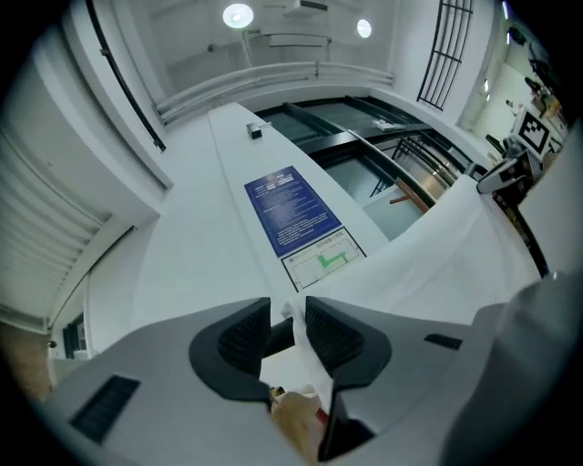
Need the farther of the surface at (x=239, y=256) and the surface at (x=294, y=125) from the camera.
The surface at (x=294, y=125)
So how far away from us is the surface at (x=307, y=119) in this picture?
1.90 meters
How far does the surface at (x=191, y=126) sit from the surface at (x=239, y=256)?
2.27 meters
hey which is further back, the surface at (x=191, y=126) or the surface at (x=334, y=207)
The surface at (x=191, y=126)
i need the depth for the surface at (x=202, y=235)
0.62 meters
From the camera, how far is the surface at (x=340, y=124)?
1.90 meters
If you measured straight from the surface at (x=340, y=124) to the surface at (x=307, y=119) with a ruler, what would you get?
0.56 meters
